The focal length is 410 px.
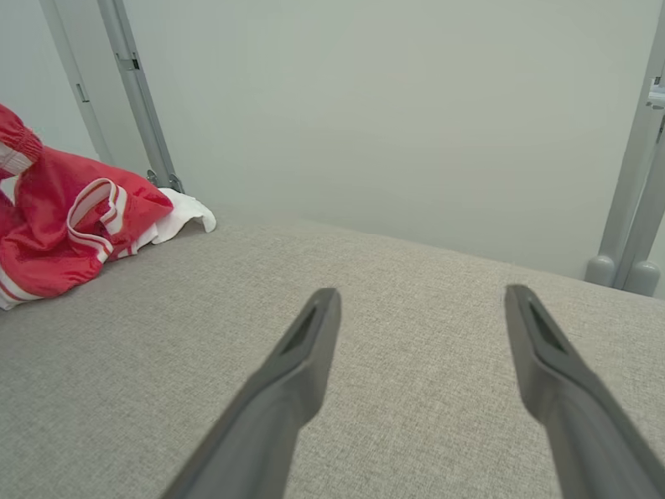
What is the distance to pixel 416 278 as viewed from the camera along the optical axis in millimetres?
340

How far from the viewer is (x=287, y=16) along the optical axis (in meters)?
0.68

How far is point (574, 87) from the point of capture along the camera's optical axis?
485 millimetres

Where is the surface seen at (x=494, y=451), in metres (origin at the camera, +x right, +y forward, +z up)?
(0.080, 0.192, -0.102)

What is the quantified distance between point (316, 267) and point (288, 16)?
0.49m

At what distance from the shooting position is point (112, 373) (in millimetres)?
283

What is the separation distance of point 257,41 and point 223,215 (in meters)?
0.39

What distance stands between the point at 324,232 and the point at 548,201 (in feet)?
1.14

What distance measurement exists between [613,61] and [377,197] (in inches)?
15.93

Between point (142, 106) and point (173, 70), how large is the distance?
135mm

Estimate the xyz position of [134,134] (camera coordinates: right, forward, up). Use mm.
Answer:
(-412, 963, 242)

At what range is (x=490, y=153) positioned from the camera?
58.5 centimetres

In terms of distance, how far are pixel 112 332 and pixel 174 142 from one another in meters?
0.74

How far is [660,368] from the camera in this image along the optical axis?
22.2 centimetres

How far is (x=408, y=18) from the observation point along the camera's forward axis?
56.9 cm

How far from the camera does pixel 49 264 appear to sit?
0.39m

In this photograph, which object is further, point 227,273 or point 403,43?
point 403,43

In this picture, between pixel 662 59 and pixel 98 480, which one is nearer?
pixel 98 480

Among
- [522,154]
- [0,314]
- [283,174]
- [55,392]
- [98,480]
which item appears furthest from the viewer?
[283,174]

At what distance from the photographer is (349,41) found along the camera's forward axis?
0.64 meters

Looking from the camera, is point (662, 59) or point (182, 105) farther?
point (182, 105)

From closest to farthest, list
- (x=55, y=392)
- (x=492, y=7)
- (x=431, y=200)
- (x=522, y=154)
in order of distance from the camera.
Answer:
1. (x=55, y=392)
2. (x=492, y=7)
3. (x=522, y=154)
4. (x=431, y=200)

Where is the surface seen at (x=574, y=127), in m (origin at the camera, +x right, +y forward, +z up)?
(0.318, 0.504, 0.163)
